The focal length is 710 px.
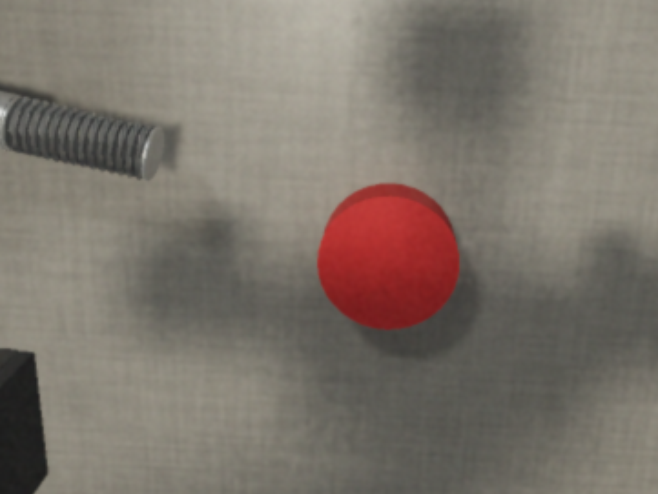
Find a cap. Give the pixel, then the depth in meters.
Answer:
[389, 257], 0.209 meters

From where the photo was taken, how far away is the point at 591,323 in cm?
22.6

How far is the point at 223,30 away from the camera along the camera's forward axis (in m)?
0.205

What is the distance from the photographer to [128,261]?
0.233 m

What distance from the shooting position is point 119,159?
7.71 inches

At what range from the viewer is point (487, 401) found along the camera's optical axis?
239mm

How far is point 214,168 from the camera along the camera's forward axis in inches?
8.66

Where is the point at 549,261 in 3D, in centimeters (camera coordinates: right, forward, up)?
(7.0, 22.0, -0.5)

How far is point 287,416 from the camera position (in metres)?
0.248

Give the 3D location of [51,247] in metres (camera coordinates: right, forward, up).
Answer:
(-0.087, 0.234, 0.000)

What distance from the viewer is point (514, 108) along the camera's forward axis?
0.205 m
